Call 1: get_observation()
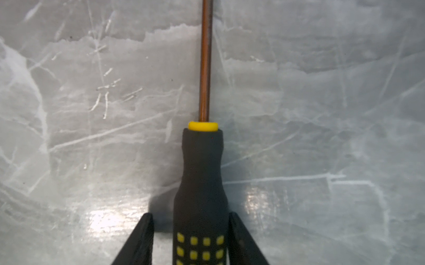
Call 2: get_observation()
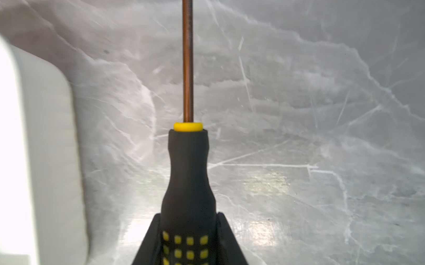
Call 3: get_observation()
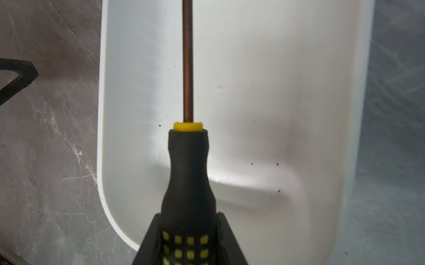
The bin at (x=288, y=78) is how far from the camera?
15.2 centimetres
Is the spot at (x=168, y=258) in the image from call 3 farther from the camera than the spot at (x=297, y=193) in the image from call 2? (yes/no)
no
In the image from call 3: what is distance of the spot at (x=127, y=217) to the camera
14.3 centimetres
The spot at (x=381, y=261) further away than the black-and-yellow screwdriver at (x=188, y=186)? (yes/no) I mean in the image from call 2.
yes
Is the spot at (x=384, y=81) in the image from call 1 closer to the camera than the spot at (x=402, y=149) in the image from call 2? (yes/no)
yes
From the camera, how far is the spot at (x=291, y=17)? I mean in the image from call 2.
16.6 centimetres
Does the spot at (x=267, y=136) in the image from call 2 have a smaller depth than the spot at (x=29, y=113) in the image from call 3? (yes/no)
yes
